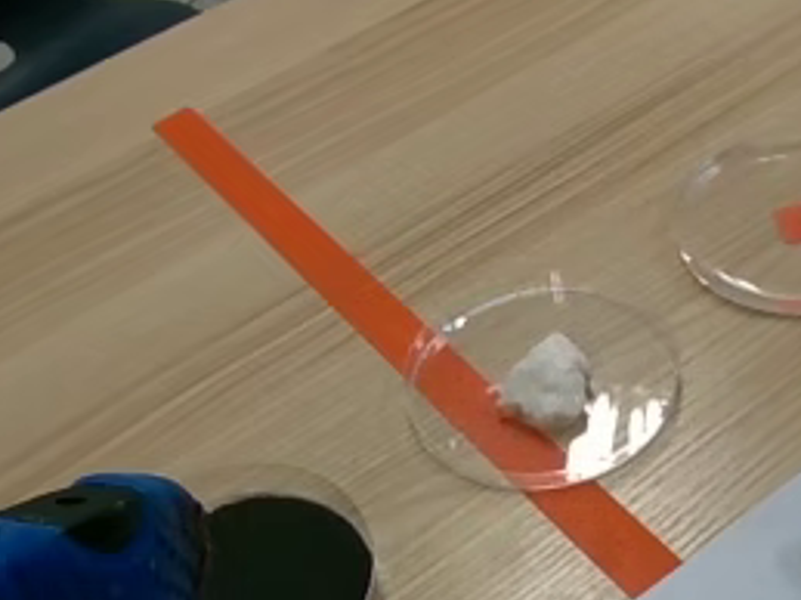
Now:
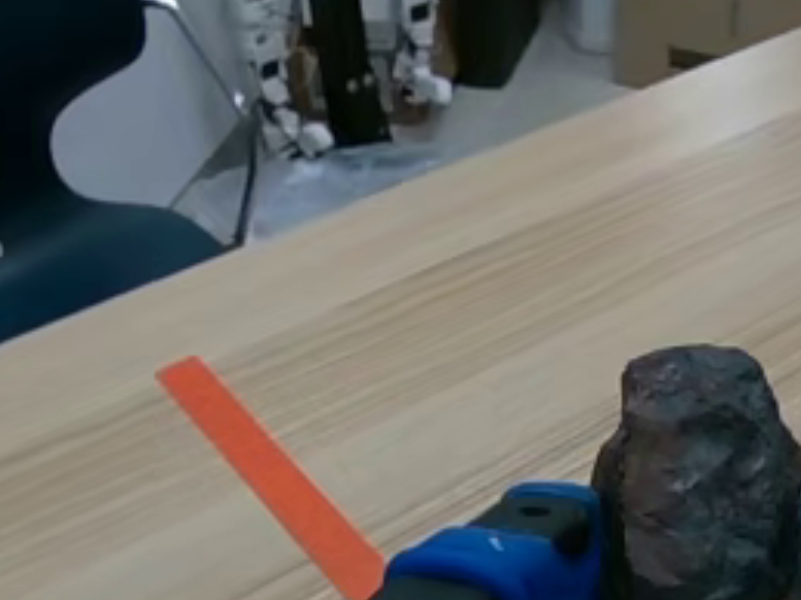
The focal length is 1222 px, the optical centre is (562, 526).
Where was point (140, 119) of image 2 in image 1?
out of view
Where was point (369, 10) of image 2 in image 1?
out of view
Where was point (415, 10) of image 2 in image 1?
out of view
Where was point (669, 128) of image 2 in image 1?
out of view
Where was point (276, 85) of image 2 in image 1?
out of view
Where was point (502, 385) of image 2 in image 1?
[490, 110]
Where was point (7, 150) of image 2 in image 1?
out of view
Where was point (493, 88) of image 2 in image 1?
out of view
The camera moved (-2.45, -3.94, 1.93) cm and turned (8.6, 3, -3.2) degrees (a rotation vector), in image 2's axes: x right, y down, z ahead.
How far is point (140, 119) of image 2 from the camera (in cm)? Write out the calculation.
Match in image 1: out of view, so can't triangulate
Depth by eye ~ 177.7 cm
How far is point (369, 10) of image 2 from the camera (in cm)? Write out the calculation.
Match in image 1: out of view, so can't triangulate
Depth by eye ~ 199.6 cm
